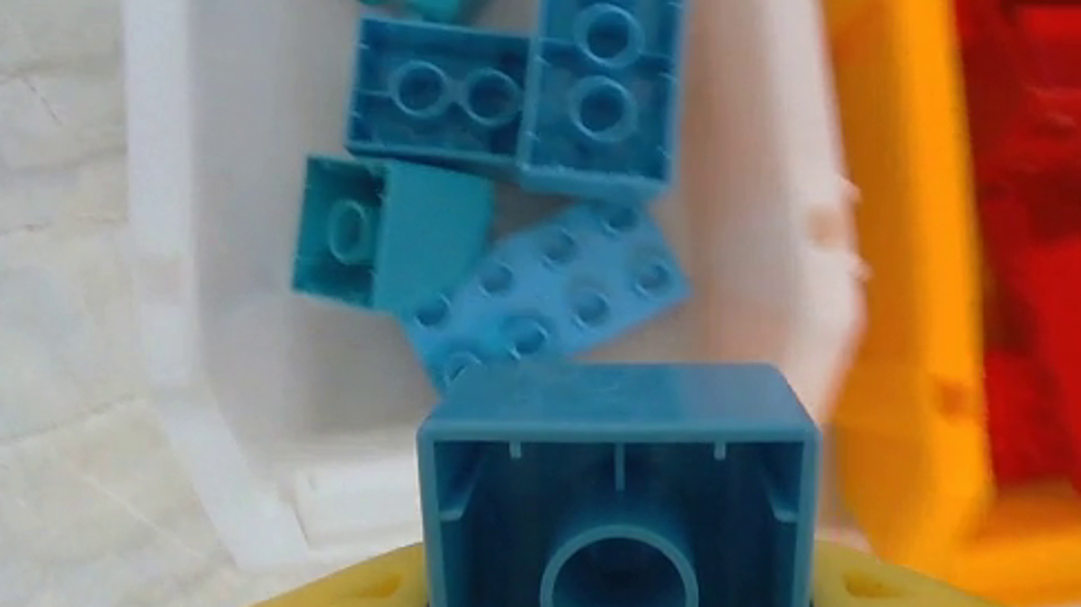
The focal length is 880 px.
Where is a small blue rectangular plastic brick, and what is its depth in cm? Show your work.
Location: (619, 512)
Opposite edges: (430, 579), (808, 579)
Apparent size = 808 - 430 = 378 px
Physical size: about 3.1 cm
Depth = focal length * physical size / apparent size = 880 * 3.1 / 378 = 7.2 cm
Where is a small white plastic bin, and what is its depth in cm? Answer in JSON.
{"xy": [294, 401], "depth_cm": 21.2}
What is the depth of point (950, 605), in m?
0.074
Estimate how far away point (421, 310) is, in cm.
19.7
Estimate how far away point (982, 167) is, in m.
0.206
